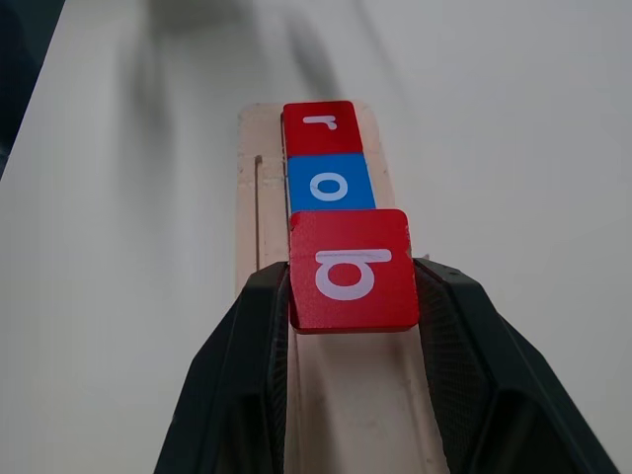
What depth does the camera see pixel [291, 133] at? about 6.2 inches
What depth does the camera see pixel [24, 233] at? about 6.1 inches
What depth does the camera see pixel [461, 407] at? about 2.7 inches
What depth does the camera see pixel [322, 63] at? about 8.0 inches
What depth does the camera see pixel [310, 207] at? about 5.5 inches
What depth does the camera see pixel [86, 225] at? about 6.1 inches
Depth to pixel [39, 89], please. about 7.8 inches
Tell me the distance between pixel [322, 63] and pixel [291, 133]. about 2.7 inches
